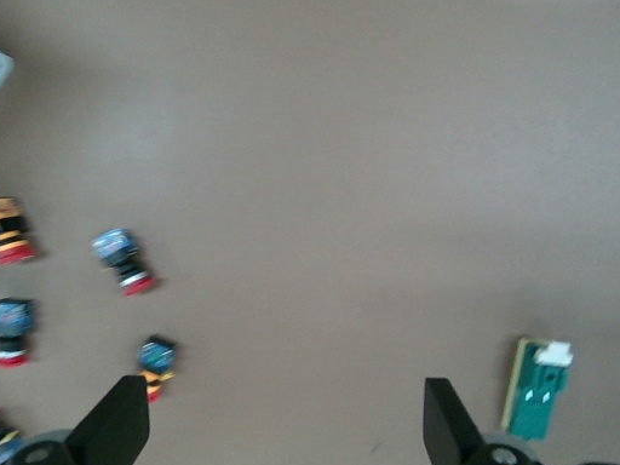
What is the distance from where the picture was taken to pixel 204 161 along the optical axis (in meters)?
0.562

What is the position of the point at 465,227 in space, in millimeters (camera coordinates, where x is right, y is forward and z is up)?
(193, 580, 7)

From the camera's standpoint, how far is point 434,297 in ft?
1.934

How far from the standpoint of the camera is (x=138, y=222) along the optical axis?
1.866ft

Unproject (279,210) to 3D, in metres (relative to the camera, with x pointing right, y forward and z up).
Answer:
(-0.038, 0.571, 0.027)

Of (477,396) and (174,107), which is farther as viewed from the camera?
(477,396)

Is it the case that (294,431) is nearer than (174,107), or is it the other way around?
(174,107)

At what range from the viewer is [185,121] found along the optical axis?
21.88 inches

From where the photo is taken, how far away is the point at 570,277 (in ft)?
1.939

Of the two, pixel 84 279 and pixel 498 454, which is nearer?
pixel 498 454

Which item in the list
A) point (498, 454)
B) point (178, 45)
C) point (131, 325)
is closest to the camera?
point (498, 454)

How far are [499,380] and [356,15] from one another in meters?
0.490

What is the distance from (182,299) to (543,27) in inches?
21.54

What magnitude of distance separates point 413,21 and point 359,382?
0.447 metres

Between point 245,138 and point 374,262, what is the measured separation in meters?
0.218

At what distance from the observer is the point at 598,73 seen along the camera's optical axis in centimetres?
56.0

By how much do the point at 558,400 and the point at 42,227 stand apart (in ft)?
2.261

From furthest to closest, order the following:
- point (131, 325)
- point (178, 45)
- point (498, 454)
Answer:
point (131, 325), point (178, 45), point (498, 454)

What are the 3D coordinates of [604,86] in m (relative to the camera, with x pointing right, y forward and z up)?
(0.360, 0.562, 0.178)

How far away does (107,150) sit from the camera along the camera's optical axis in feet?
1.829

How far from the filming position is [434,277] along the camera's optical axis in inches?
23.09

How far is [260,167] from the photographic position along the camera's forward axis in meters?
0.565

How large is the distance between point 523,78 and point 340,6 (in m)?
0.236
